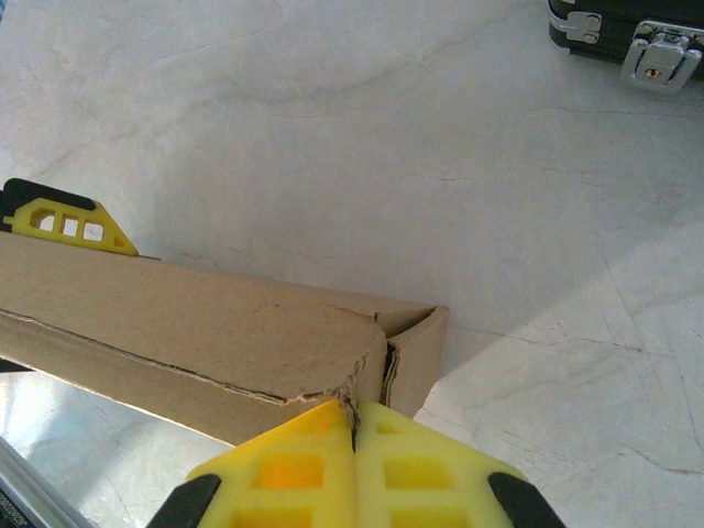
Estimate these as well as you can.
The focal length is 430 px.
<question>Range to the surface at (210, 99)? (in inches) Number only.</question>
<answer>12.6</answer>
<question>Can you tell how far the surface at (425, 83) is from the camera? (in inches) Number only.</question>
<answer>9.9</answer>
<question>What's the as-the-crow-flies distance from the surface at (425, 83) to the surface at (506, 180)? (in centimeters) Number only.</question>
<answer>7.7</answer>
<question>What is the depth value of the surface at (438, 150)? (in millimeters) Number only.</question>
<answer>246</answer>
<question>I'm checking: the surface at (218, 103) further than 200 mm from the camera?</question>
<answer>yes</answer>
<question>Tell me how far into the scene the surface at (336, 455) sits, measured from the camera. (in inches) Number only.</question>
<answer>2.7</answer>
